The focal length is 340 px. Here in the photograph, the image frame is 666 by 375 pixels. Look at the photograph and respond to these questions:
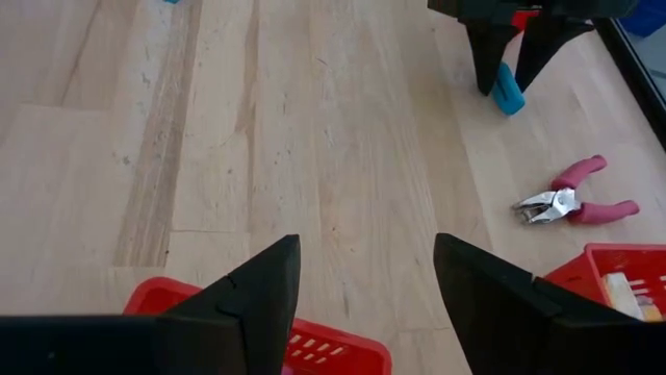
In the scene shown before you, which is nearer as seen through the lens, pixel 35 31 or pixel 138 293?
pixel 138 293

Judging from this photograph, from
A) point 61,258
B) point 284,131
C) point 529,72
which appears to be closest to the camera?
point 61,258

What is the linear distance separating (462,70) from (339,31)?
0.135m

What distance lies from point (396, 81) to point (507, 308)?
276 mm

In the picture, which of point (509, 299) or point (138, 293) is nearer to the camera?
point (509, 299)

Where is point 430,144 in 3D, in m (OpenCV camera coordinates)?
(0.083, -0.039, 0.293)

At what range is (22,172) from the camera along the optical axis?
0.616 ft

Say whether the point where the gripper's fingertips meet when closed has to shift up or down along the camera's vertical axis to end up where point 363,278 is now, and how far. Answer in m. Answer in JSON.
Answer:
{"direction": "down", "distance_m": 0.040}

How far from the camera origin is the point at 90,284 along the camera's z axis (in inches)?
6.88

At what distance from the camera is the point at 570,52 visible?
44.1 centimetres

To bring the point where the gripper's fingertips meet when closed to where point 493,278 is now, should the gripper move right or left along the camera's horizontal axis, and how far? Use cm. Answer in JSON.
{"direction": "right", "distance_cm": 2.4}

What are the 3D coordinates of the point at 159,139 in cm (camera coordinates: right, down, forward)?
(-11.4, -3.3, 22.1)

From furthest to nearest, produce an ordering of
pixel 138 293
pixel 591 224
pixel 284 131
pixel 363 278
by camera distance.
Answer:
1. pixel 591 224
2. pixel 284 131
3. pixel 363 278
4. pixel 138 293

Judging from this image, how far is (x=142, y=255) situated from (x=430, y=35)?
1.113 feet

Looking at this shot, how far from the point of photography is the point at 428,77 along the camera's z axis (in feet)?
1.082

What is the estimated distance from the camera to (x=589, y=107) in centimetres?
39.6

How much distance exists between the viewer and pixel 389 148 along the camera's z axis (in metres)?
0.276

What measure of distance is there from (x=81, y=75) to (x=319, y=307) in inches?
8.61

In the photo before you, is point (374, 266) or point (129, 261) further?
point (374, 266)

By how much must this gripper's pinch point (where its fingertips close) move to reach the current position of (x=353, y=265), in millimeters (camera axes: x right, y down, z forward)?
(2, 32, 114)

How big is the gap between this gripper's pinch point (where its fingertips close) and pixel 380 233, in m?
0.133

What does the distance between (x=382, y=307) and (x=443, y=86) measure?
0.732 feet

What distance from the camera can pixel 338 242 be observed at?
22.7cm

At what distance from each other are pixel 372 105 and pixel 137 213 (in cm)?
19.5

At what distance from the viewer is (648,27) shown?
2.451m

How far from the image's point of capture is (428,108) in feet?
1.019

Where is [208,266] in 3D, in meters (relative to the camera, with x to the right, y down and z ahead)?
(-0.073, 0.045, 0.196)
